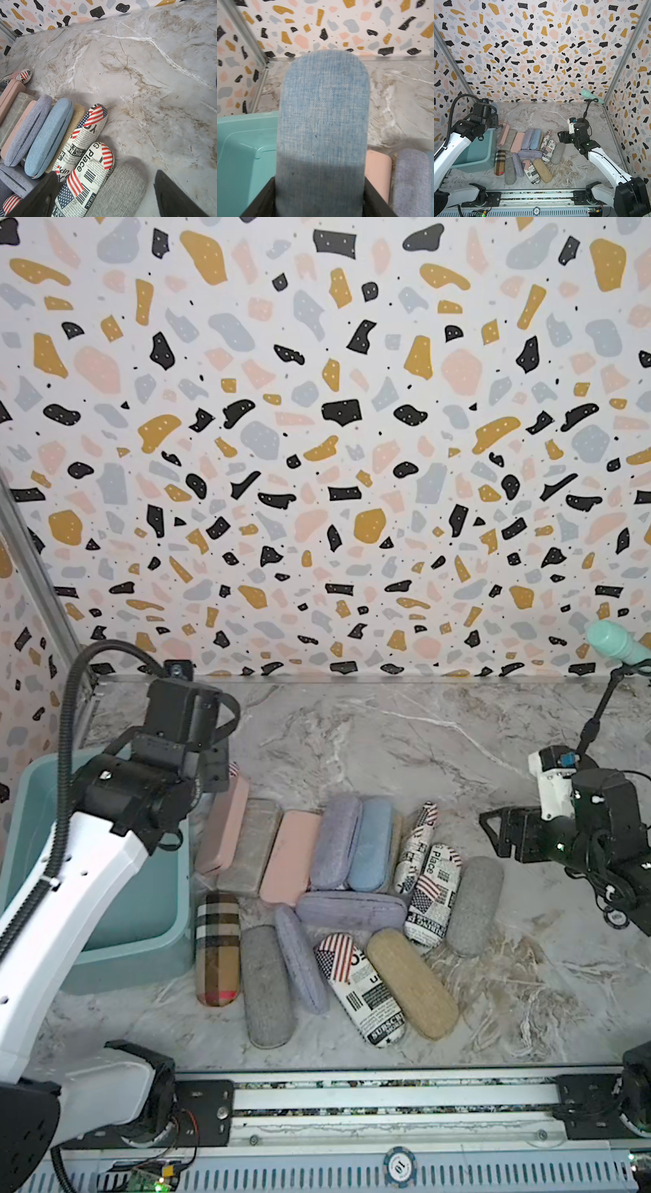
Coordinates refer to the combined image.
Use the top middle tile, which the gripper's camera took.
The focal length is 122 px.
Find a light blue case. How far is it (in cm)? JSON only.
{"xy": [324, 112], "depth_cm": 7.0}
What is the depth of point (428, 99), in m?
0.383
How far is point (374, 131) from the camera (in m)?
0.368
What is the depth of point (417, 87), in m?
0.403
